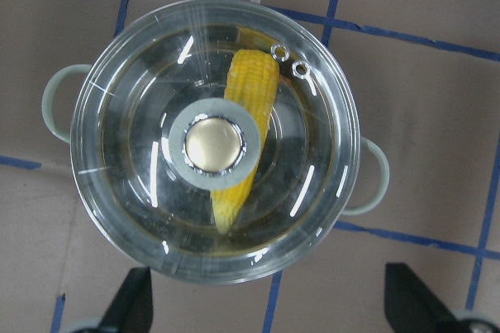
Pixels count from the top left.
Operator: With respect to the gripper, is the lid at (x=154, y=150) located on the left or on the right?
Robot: Left.
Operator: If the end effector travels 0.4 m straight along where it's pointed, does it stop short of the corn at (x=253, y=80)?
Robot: no
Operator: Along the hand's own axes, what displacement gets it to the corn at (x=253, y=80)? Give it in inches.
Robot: 0.1 in to the right; 3.4 in up; 8.1 in forward.
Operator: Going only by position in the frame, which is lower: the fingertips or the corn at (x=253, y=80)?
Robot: The fingertips.
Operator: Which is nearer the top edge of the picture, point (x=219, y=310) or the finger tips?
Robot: The finger tips.
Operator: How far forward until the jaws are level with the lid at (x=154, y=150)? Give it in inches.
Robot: Approximately 10.0 in.
